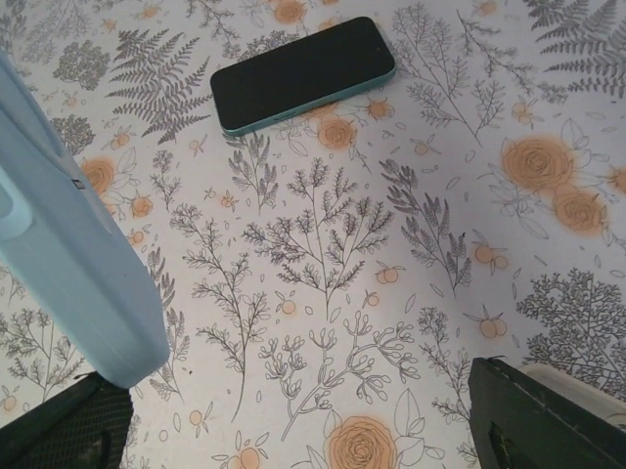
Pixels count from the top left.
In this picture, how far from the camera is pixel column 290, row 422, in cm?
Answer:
about 25 cm
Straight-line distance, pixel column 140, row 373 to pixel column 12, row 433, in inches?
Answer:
about 1 in
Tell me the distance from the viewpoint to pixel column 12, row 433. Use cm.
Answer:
about 6 cm
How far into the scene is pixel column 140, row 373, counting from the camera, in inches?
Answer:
about 4 in
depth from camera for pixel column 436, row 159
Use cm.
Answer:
about 30 cm
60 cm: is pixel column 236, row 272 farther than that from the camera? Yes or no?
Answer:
no
